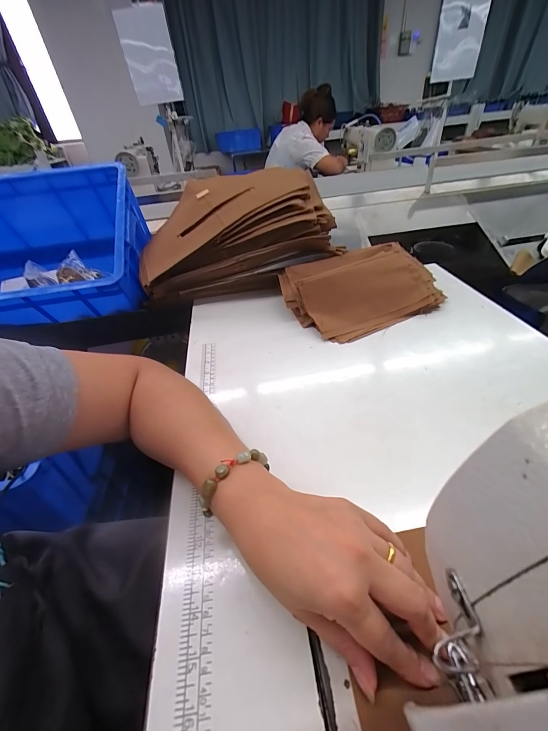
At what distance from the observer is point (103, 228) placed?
779 millimetres

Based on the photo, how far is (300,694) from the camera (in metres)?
0.19

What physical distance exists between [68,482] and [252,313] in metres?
0.50

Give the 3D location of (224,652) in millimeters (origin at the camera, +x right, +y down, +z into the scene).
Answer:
(-35, 203, 209)

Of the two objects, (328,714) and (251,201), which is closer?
(328,714)

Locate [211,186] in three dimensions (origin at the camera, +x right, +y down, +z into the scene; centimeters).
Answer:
(-12.6, -36.3, 60.0)

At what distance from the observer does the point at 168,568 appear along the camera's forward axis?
0.829 ft

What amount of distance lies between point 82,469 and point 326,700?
642mm

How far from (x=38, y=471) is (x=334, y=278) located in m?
0.62

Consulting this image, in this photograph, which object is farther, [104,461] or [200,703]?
[104,461]

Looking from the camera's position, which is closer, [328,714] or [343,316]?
[328,714]

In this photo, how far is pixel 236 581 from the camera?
0.24 meters

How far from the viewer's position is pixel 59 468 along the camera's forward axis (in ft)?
1.89

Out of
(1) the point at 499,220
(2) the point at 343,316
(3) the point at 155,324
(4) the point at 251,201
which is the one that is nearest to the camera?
(2) the point at 343,316

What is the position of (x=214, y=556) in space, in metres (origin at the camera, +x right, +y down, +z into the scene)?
(-0.052, 0.165, 0.255)

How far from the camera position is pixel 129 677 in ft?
0.99

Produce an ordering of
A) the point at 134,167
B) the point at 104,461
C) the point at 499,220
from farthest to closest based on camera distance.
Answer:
the point at 134,167
the point at 499,220
the point at 104,461

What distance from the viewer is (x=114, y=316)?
0.63 meters

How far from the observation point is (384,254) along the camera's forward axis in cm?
52.9

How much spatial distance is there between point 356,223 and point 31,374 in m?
0.88

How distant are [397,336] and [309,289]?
0.544 ft

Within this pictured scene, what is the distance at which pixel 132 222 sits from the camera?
671 millimetres

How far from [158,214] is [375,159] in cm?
91.6
